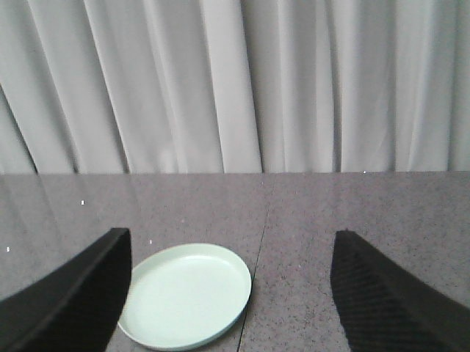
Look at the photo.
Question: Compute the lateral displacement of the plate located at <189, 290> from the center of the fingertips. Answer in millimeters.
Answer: 59 mm left

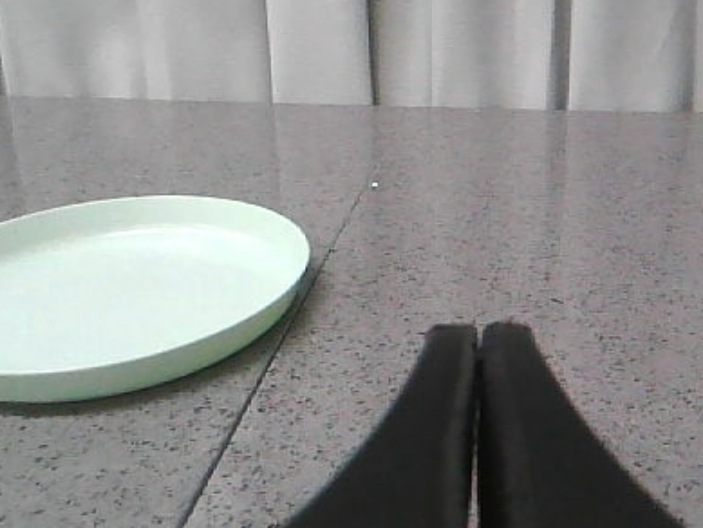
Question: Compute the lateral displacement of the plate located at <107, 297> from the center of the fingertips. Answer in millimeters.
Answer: 179 mm left

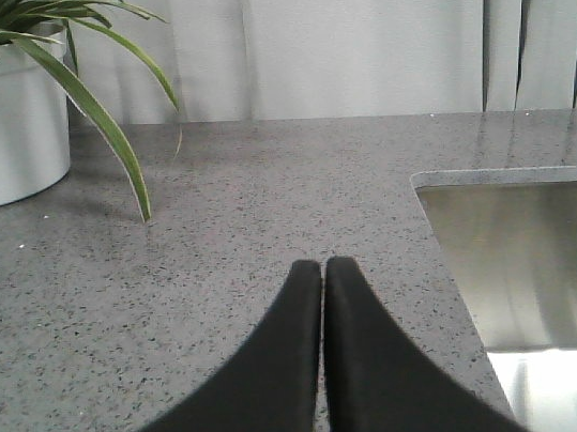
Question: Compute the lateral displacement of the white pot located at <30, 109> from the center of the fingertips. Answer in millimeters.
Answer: 233 mm left

